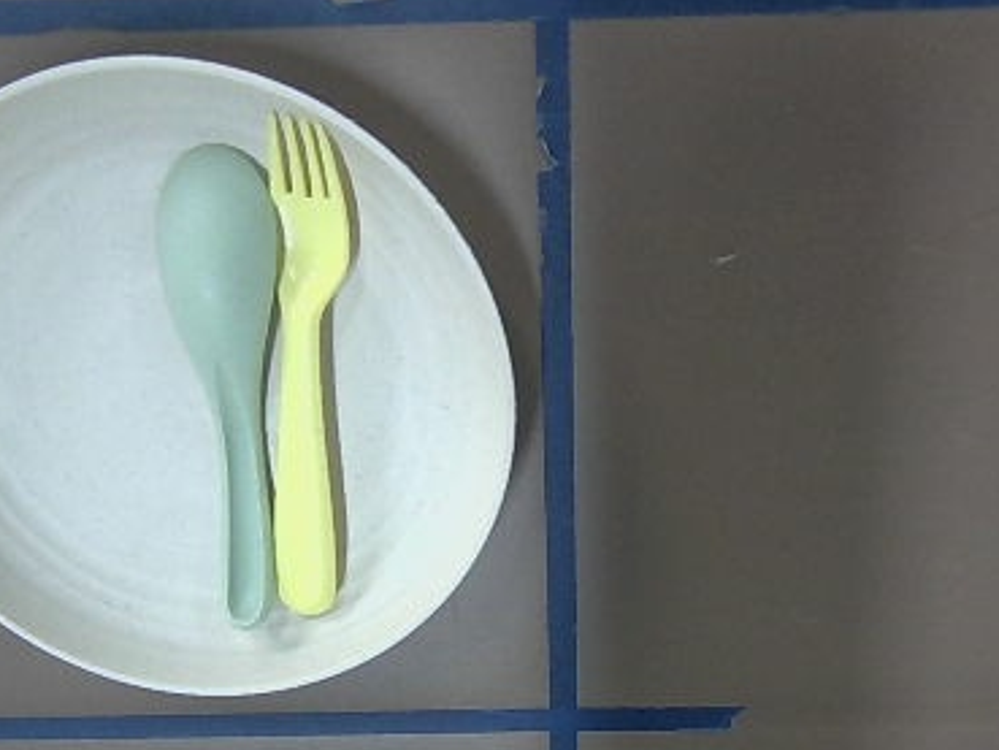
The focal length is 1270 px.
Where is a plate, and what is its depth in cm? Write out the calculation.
Location: (25, 399)
Endpoints: (181, 60), (181, 691)
Apparent size = 691 - 60 = 631 px
True size ≈ 19.7 cm
Distance from the camera = focal length * true size / apparent size = 1270 * 19.7 / 631 = 39.6 cm
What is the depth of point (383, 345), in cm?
39.4
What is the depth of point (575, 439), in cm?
41.2
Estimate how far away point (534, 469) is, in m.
0.42
